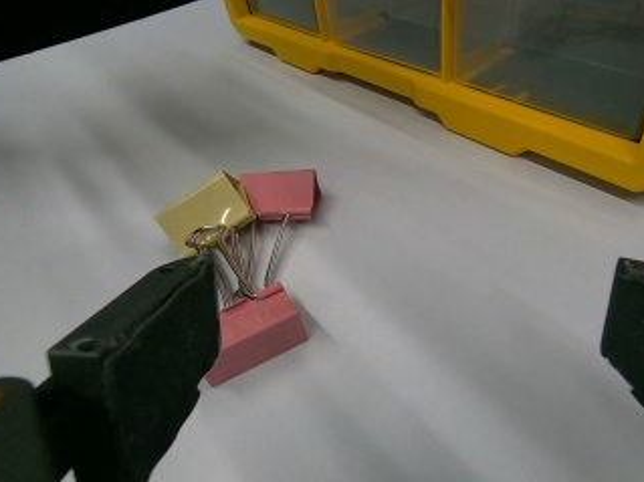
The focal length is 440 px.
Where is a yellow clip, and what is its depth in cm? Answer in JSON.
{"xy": [210, 206], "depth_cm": 21.4}
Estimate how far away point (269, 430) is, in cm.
15.6
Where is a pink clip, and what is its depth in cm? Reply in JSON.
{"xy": [261, 325], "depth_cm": 16.8}
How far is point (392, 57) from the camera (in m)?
0.297
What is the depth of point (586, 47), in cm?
20.2
